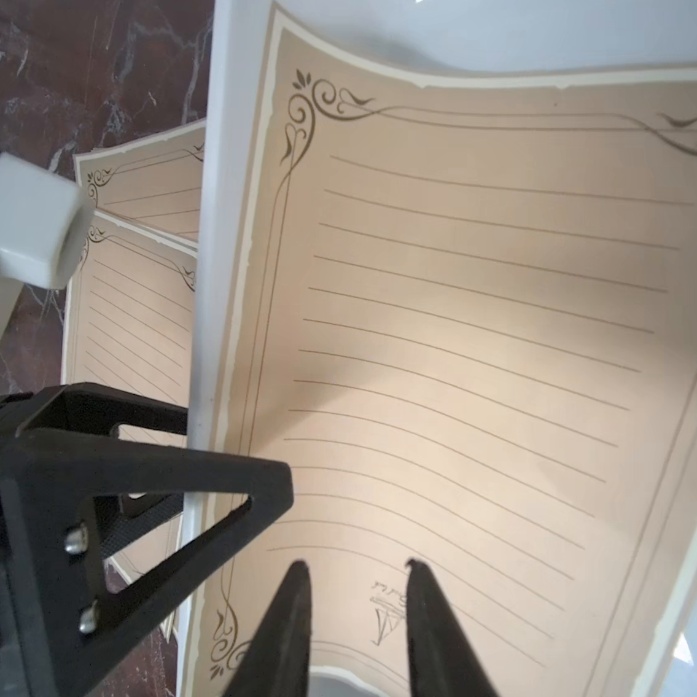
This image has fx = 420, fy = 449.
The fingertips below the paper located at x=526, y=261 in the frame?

Yes.

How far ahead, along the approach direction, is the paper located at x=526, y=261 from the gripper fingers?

Still 82 millimetres.

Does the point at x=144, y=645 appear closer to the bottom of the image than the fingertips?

Yes.

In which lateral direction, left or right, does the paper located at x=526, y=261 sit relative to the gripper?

I'm going with right.

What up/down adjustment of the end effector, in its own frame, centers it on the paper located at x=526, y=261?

Shift 46 millimetres up.

